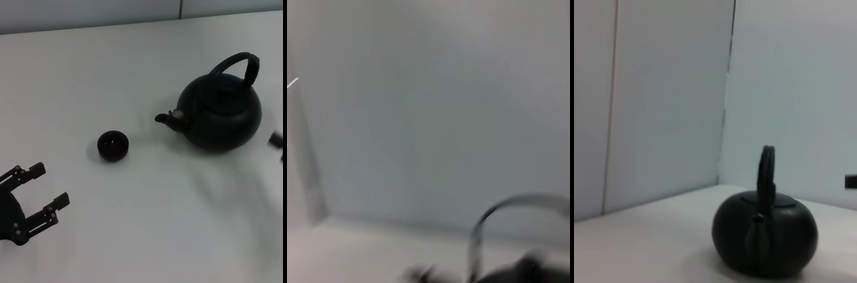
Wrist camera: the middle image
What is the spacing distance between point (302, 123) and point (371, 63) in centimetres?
30.8

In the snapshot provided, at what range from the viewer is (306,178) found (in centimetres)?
99.0

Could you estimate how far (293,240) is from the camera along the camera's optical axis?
929mm

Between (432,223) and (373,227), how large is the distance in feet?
0.620

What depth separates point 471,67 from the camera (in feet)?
2.039

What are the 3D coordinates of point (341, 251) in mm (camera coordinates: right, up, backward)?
(-188, -238, -776)

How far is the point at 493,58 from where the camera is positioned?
0.596 meters

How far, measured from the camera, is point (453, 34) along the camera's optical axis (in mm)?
635

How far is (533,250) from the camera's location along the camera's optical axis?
1.966 ft

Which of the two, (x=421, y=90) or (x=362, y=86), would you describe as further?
(x=362, y=86)

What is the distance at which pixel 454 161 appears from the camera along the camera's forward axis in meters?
0.672

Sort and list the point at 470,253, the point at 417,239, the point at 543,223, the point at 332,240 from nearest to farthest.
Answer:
the point at 543,223 < the point at 470,253 < the point at 417,239 < the point at 332,240

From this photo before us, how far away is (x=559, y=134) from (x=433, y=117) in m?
0.239

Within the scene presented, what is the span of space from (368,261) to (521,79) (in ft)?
1.424

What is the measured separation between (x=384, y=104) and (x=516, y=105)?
29.9 centimetres

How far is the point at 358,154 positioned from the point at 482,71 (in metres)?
0.379

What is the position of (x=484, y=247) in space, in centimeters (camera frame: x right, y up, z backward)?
(10.3, -19.5, -65.7)

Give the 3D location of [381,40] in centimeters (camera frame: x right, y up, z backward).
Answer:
(-9.7, 20.8, -73.9)

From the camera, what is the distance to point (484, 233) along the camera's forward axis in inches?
25.81

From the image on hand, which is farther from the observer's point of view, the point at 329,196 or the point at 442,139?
the point at 329,196

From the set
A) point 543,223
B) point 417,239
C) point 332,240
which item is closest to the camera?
point 543,223

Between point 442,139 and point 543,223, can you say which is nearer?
point 543,223

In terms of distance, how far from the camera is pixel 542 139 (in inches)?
22.17
